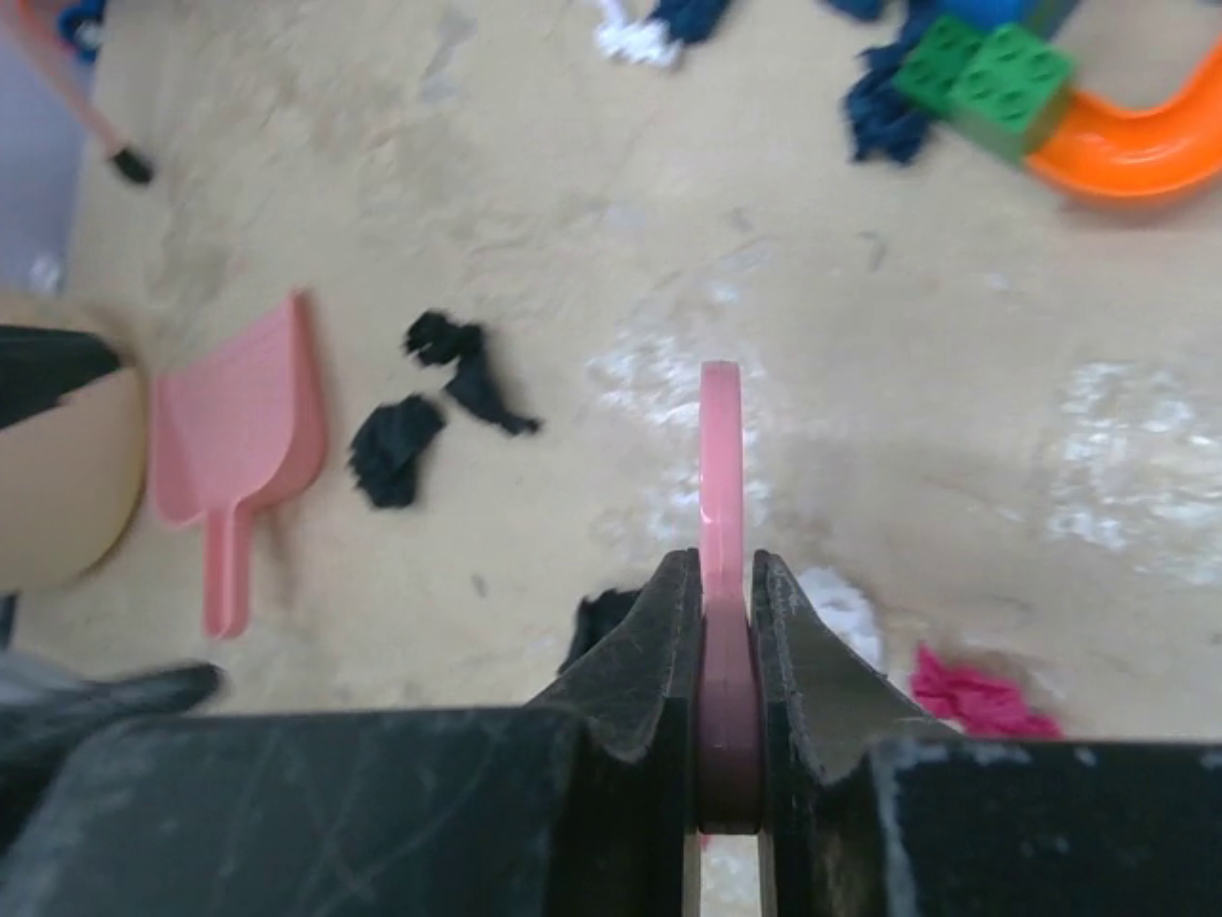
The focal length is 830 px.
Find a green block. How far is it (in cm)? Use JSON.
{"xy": [1011, 90], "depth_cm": 29.5}
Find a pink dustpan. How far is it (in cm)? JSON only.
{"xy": [241, 438], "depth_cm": 53.6}
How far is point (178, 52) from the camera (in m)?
0.585
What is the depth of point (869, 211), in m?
0.377
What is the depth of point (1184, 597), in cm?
31.9
